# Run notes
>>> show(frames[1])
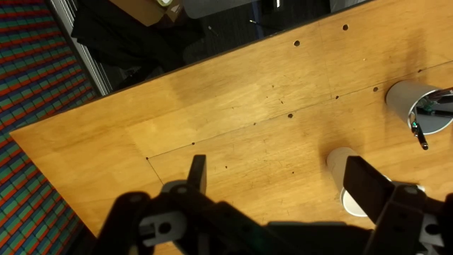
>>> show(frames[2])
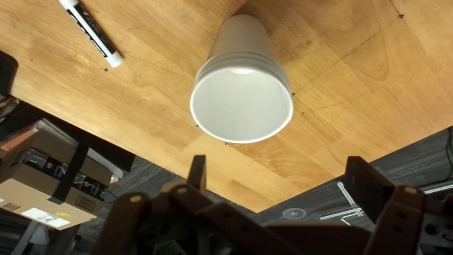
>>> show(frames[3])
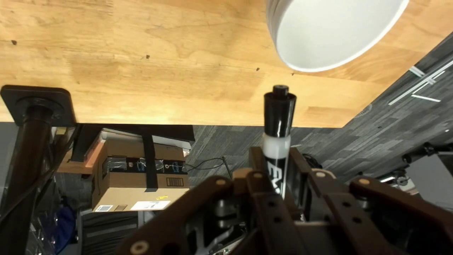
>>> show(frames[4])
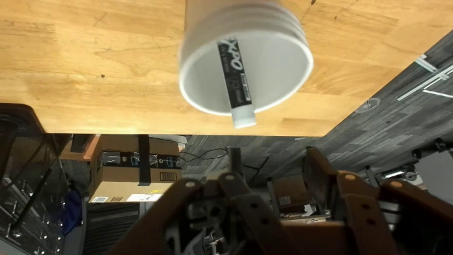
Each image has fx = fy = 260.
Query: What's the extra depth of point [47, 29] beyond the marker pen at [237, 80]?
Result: About 8 centimeters.
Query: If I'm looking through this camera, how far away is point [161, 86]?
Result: About 37 centimeters.
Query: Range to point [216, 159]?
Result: About 280 centimeters.
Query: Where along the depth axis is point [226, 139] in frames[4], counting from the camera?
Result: About 242 centimeters.
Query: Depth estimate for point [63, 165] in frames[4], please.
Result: About 231 centimeters.
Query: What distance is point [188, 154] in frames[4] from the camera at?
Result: About 258 centimeters.
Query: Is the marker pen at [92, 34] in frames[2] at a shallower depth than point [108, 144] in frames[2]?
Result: Yes.
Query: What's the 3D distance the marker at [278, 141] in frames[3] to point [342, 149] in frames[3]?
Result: About 324 centimeters.
